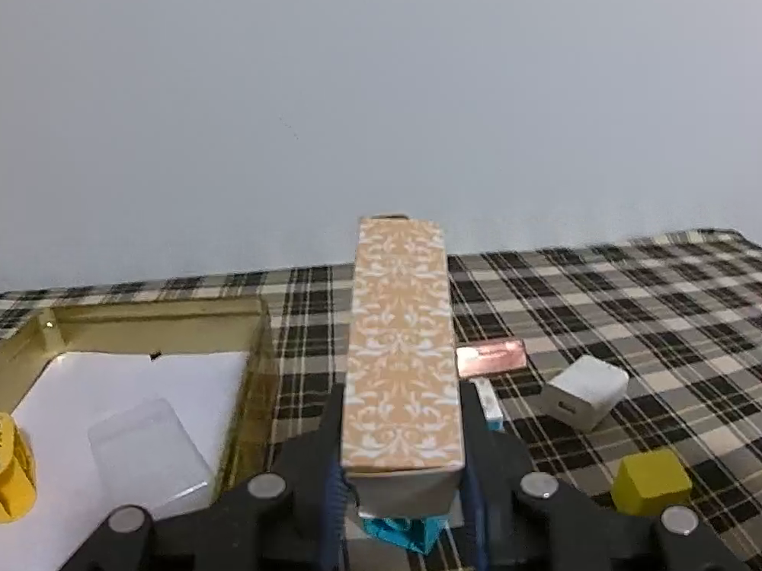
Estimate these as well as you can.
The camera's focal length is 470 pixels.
Query: Judging by the image, how wide do you think the patterned box near column 403, row 362 is?
Result: 2.4 cm
Query: Which of the patterned box near column 403, row 362 and the gold tray near column 165, row 316 is at the greater distance from the camera?
Result: the gold tray
